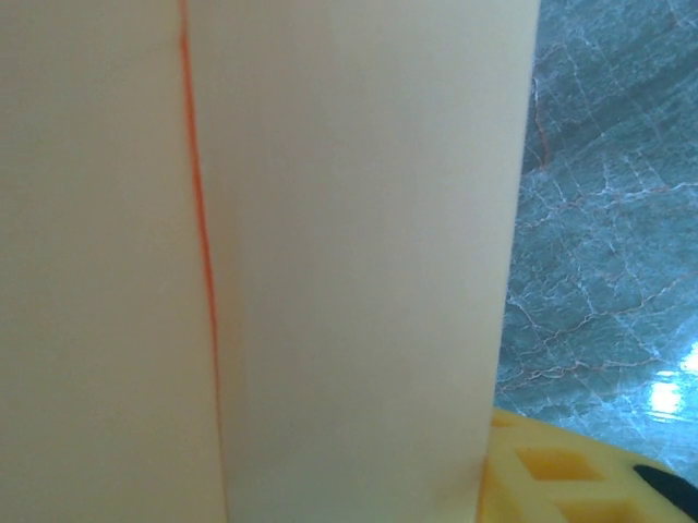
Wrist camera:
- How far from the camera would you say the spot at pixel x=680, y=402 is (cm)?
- 14.3 cm
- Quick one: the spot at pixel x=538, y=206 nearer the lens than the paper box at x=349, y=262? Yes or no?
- no
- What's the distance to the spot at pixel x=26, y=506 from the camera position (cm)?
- 4.8 cm
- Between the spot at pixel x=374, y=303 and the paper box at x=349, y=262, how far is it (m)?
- 0.007 m
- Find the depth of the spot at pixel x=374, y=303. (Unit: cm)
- 5.7 cm
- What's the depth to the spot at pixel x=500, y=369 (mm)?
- 186 mm
